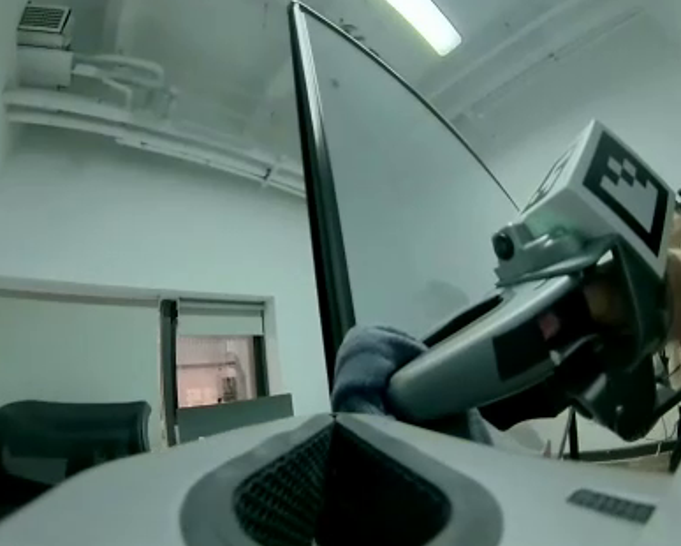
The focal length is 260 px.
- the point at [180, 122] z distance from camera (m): 1.545
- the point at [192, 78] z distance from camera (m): 1.671
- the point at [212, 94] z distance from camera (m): 1.835
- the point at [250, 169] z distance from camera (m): 1.999
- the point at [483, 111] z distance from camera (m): 2.175
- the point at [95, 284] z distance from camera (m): 1.259
